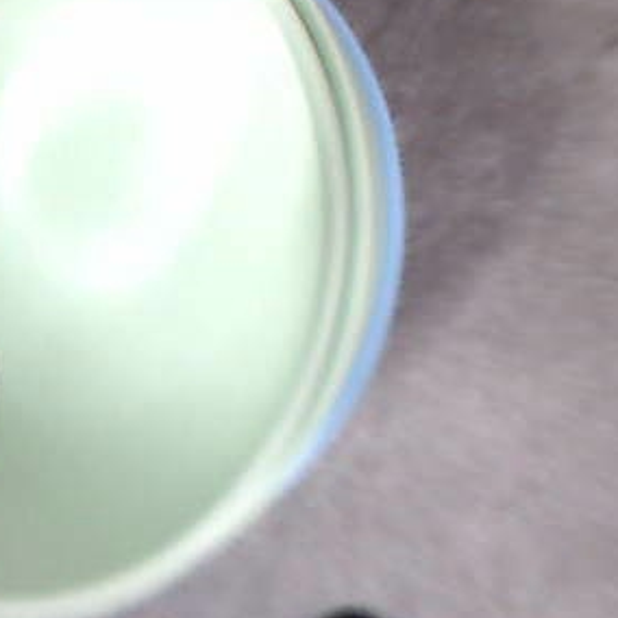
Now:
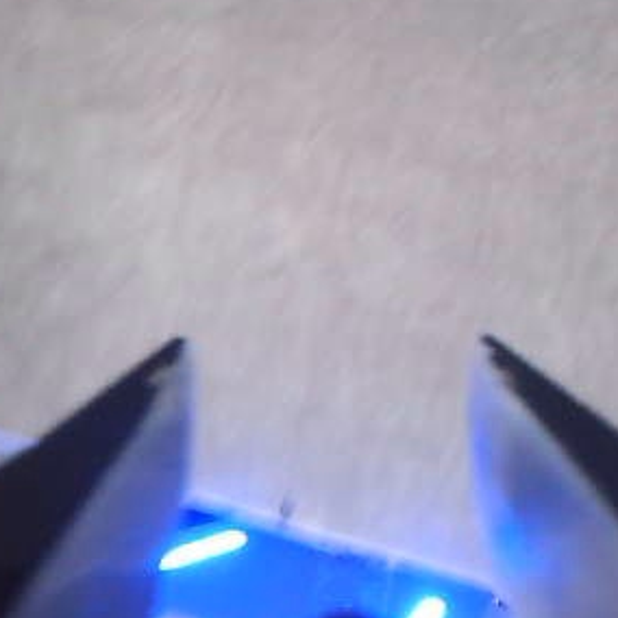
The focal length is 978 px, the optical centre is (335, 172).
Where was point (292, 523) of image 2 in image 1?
out of view
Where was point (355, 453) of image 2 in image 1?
out of view
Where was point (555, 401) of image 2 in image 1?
on the gripper
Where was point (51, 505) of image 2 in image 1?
on the gripper
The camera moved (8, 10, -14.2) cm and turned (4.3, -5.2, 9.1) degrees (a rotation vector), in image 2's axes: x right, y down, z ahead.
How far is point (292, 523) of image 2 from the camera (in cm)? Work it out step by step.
Same point in image 1: out of view, so can't triangulate
Depth by eye ≈ 35.1 cm
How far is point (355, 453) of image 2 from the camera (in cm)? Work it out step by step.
Same point in image 1: out of view, so can't triangulate
Depth by eye ≈ 34.7 cm
